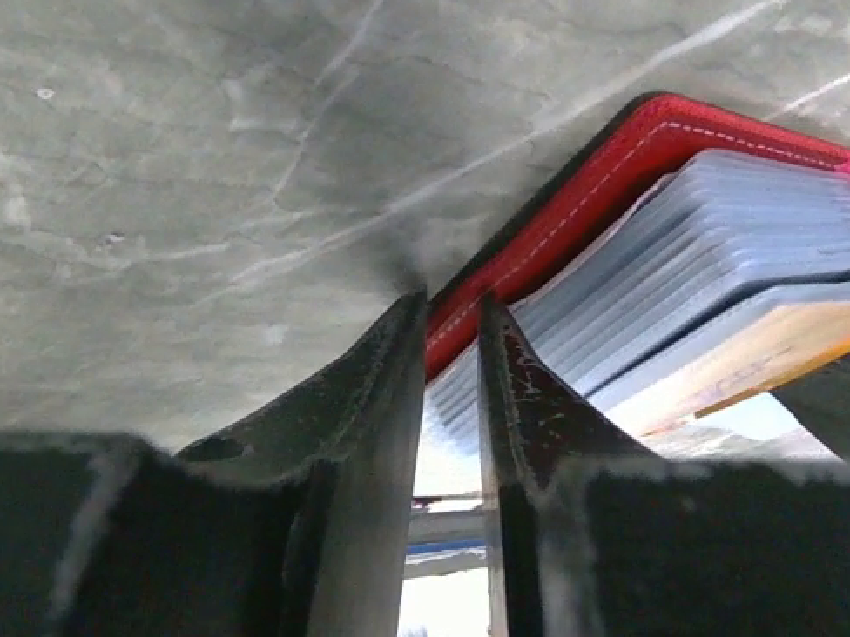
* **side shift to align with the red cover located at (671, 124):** right by 36 mm
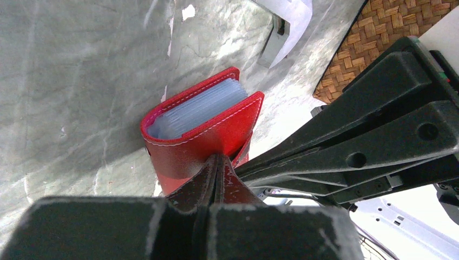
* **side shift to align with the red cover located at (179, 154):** left by 19 mm
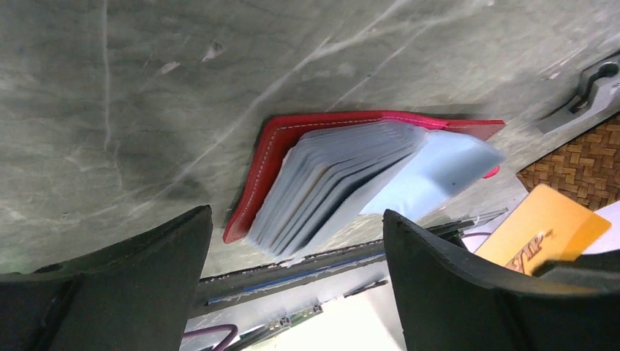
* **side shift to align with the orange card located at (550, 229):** right by 134 mm
